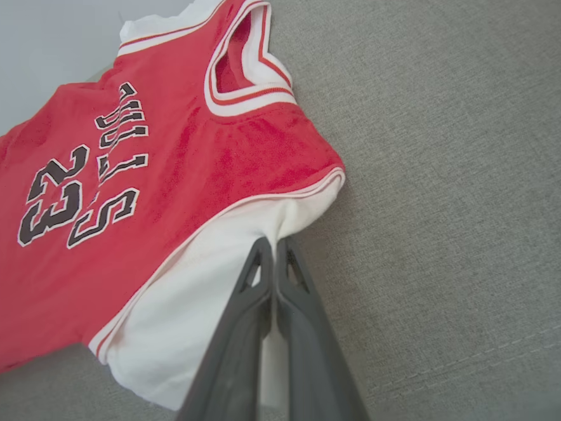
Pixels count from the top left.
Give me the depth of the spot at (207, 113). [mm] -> 245 mm.
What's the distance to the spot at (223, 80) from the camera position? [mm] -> 260 mm.
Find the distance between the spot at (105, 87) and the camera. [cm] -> 34.0 cm.
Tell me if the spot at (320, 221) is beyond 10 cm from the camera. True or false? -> True.
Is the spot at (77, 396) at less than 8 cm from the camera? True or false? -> False.
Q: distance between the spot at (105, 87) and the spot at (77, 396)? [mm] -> 295 mm.
